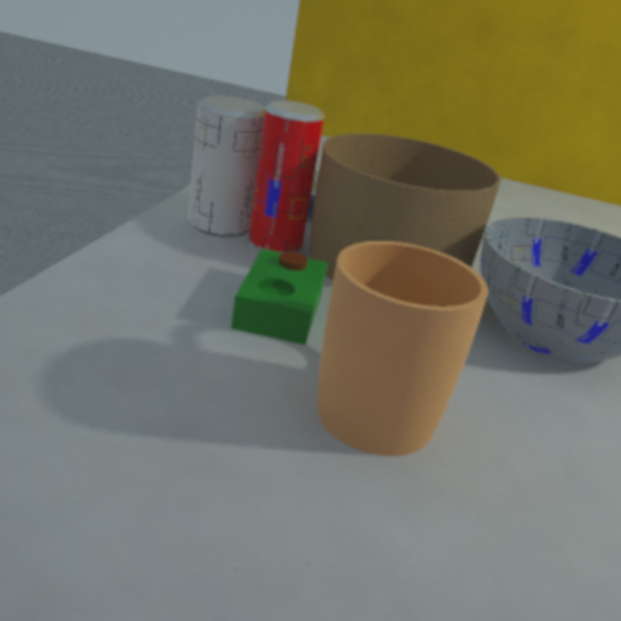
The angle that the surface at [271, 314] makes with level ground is 90°.
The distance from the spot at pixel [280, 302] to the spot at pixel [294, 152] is 16.4cm.
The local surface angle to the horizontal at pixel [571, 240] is 82°.
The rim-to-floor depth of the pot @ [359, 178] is 10.2cm.
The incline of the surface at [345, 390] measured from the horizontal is 86°.
